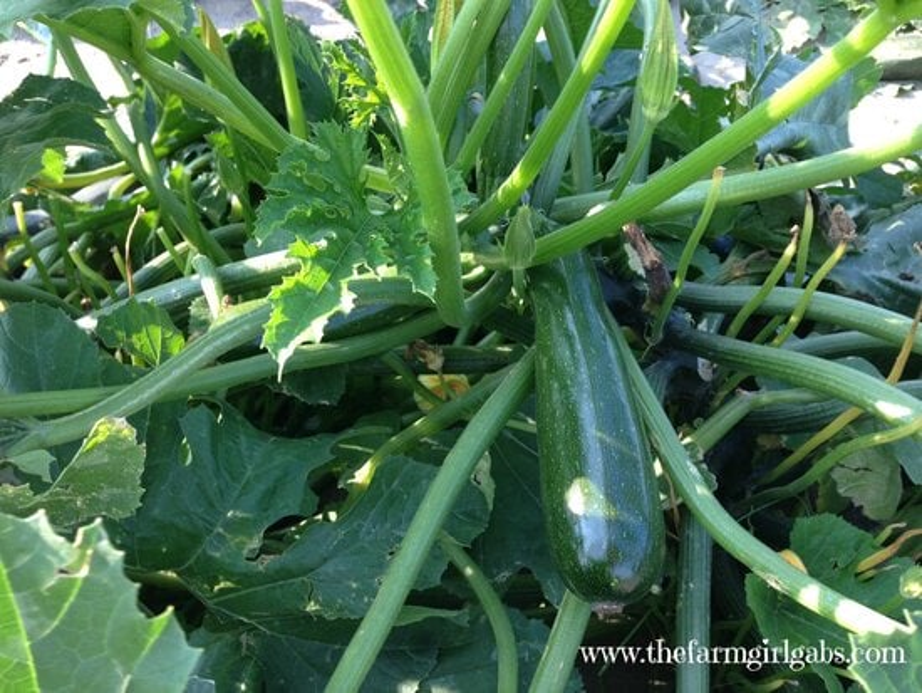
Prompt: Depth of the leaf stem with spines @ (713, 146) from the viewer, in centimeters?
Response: 101.4 cm

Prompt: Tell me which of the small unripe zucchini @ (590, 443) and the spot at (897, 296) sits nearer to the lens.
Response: The small unripe zucchini @ (590, 443)

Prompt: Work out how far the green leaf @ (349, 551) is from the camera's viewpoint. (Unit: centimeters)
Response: 110.5 cm

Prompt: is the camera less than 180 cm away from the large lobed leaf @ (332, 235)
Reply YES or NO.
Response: YES

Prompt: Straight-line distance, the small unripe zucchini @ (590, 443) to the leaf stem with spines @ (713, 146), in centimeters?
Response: 21.3 cm

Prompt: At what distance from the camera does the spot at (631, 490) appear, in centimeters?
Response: 107.1 cm

